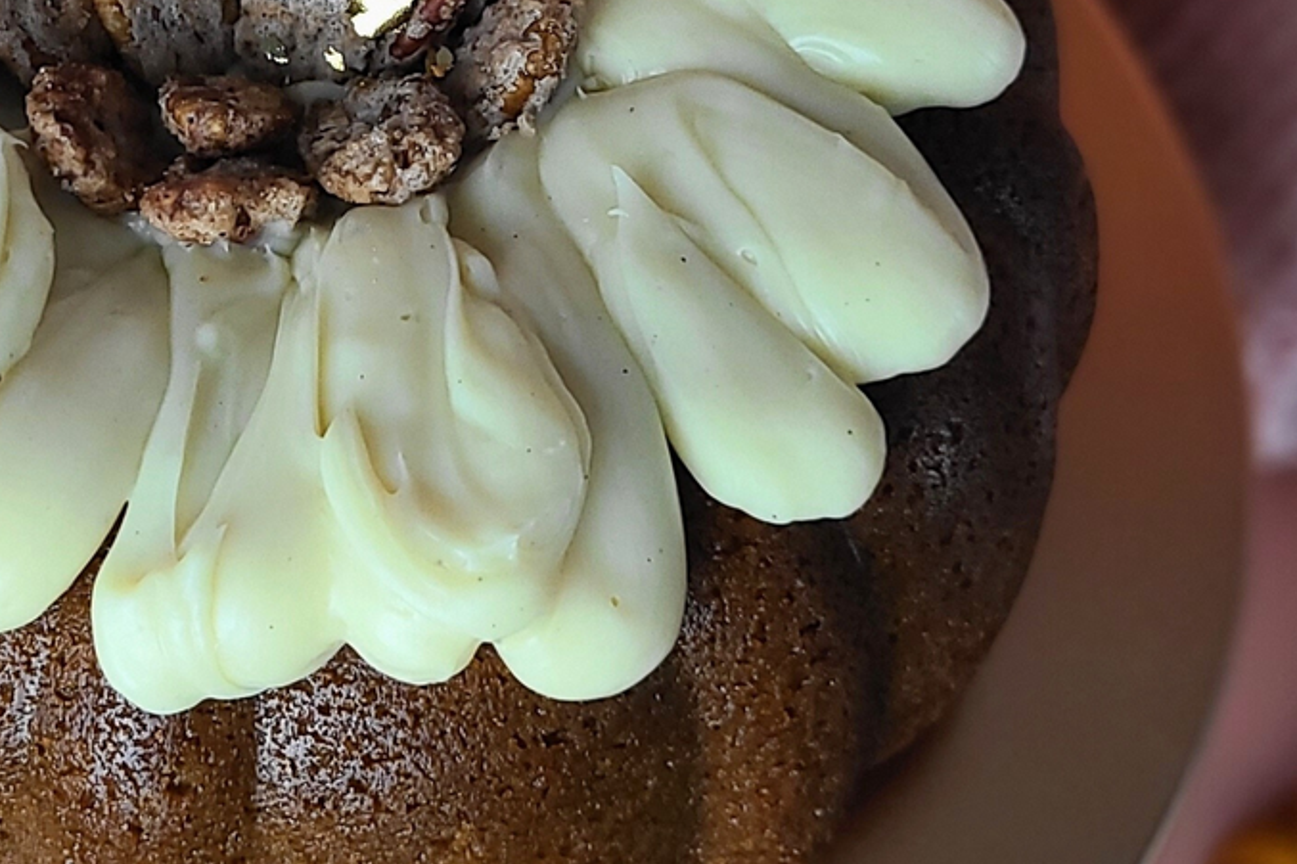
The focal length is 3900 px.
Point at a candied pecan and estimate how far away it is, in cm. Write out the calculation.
Position in the image: (227, 204)
Endpoints: (138, 209), (318, 198)
Size in the image = √((318 - 138)² + (209 - 198)²) = 180 px
Real size ≈ 2.5 cm
Depth = focal length × real size / size in the image = 3900 × 2.5 / 180 = 54.2 cm
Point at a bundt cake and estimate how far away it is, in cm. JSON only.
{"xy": [288, 263], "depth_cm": 54.8}
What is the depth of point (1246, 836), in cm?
74.5
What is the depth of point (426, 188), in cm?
54.7
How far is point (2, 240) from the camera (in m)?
0.525
